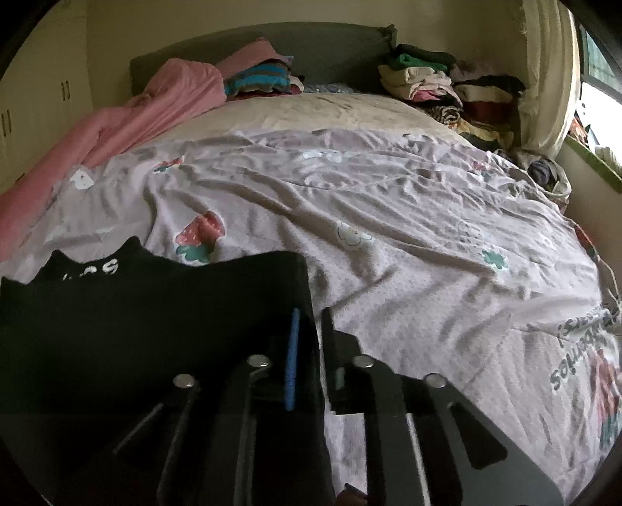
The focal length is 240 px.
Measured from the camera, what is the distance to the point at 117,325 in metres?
0.118

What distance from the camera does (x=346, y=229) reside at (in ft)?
0.664

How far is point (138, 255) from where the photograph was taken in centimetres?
16.7

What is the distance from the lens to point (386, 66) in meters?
1.219

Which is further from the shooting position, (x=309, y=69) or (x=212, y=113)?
(x=309, y=69)

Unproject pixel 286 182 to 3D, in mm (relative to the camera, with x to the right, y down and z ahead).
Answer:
(-27, -84, 268)

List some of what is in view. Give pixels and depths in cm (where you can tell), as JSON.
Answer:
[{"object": "bedcover", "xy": [389, 234], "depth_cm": 20.7}, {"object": "curtain", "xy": [544, 70]}, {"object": "headboard", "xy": [331, 43]}]

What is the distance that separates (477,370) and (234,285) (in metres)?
0.163

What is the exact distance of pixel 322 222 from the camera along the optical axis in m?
0.211

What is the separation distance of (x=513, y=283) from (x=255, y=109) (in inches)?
38.31

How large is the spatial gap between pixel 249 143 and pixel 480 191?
39.7 cm

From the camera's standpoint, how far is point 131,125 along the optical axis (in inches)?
22.45

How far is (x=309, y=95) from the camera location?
109.3 centimetres

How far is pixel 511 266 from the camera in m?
0.175

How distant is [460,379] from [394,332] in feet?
0.183

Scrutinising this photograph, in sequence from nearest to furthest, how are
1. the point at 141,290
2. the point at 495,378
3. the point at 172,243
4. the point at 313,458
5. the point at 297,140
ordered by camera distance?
the point at 313,458 → the point at 495,378 → the point at 141,290 → the point at 172,243 → the point at 297,140

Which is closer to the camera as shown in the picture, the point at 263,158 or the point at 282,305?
the point at 282,305

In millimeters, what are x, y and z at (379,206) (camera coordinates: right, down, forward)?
(73, -51, 239)
